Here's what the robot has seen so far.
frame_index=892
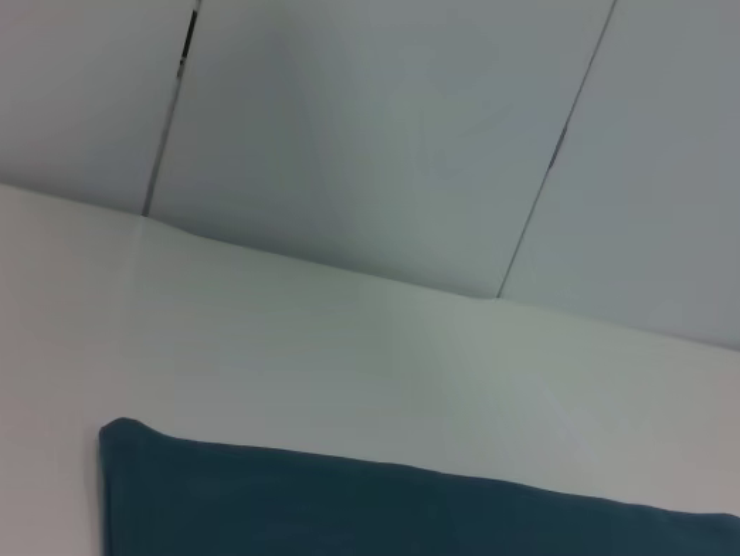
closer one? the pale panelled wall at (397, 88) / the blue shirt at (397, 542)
the blue shirt

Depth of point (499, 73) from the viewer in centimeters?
86.3 cm

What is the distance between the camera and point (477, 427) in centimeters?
62.8 cm

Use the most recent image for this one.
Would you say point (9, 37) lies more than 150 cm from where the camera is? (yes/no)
no

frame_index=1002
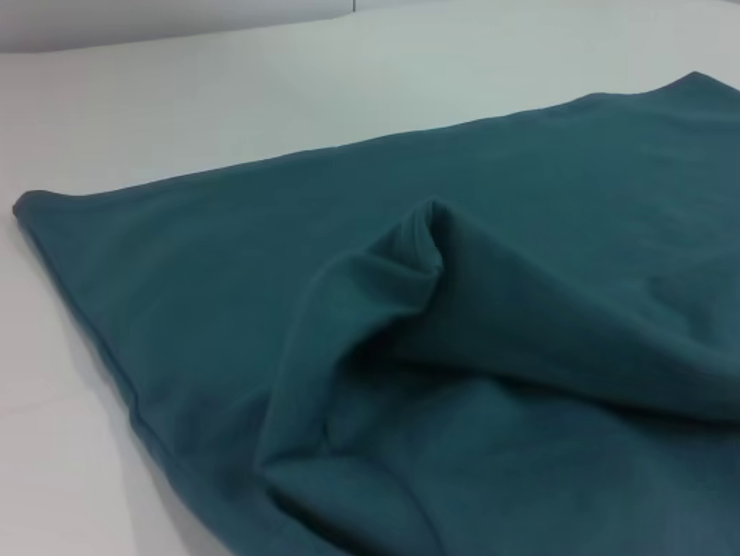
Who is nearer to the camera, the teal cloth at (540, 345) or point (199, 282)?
the teal cloth at (540, 345)

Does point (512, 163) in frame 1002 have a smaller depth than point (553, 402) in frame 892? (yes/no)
yes

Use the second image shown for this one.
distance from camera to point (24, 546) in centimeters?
26.8 cm

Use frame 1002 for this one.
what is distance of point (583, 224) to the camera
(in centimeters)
47.2 cm

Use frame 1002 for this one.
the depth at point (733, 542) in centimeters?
26.4 cm

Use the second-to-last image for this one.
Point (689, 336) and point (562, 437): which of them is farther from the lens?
point (689, 336)

